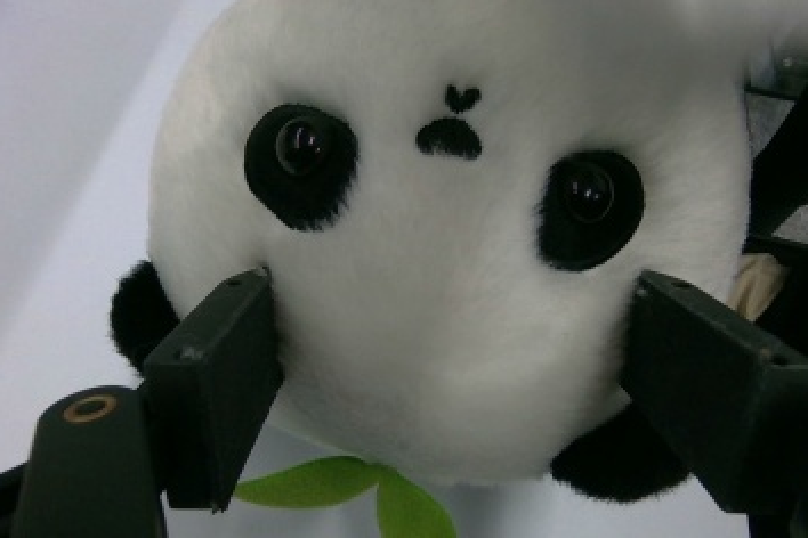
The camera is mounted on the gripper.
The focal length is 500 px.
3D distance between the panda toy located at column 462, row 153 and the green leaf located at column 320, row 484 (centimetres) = 12
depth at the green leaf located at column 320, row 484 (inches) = 6
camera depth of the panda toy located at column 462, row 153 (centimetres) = 8
